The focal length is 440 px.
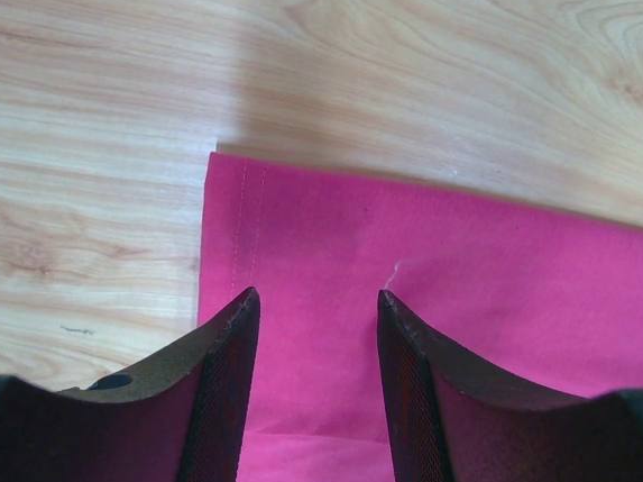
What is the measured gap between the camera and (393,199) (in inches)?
6.50

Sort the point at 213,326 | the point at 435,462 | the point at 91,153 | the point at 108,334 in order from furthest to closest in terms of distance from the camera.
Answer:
1. the point at 108,334
2. the point at 91,153
3. the point at 213,326
4. the point at 435,462

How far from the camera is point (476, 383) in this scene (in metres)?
0.07

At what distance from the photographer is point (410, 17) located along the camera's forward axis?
0.458 feet

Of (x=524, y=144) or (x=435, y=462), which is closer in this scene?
(x=435, y=462)

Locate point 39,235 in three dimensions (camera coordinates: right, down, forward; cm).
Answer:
(-11.1, -0.2, 17.1)

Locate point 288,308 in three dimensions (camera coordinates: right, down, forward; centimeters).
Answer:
(-1.4, 2.9, 18.6)

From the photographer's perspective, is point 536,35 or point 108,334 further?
point 108,334

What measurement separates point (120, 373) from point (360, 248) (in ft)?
0.36

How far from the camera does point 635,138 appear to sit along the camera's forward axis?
0.16 meters

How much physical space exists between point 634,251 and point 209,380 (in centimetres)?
17.7

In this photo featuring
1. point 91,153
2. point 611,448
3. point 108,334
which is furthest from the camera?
point 108,334

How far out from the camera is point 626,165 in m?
0.16

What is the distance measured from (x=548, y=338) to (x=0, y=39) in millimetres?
239

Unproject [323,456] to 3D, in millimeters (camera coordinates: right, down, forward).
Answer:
(1, 111, 224)

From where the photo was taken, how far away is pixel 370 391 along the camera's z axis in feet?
0.67

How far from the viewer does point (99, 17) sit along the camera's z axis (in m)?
0.14

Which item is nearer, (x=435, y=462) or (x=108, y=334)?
(x=435, y=462)

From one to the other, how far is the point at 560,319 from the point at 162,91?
0.606ft

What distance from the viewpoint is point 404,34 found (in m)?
0.14

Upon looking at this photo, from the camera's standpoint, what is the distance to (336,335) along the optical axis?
0.630 ft

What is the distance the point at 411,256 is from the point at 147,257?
10.6cm

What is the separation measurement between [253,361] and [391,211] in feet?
0.25
